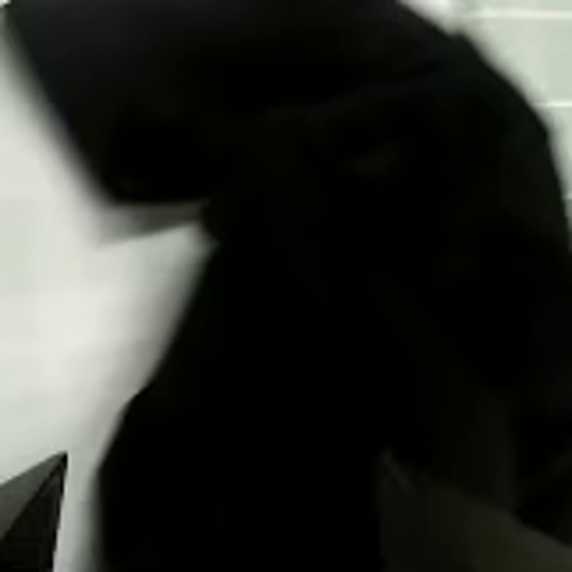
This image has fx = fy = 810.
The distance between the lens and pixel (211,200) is 15 in.
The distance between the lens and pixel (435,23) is 17 in.
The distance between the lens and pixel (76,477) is 13 in.
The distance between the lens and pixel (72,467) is 13 in.
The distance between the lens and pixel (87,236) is 14 in.
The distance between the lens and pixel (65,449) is 13 in.
